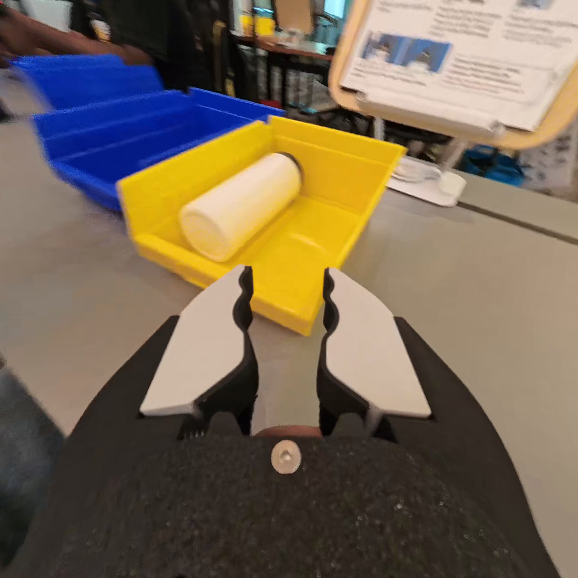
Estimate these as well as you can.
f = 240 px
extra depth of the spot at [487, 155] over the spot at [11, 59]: 108 centimeters
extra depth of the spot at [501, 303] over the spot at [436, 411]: 23 centimeters
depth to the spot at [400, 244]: 36 centimeters
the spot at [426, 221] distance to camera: 41 centimeters
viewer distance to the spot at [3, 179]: 40 centimeters
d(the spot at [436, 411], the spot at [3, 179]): 65 centimeters
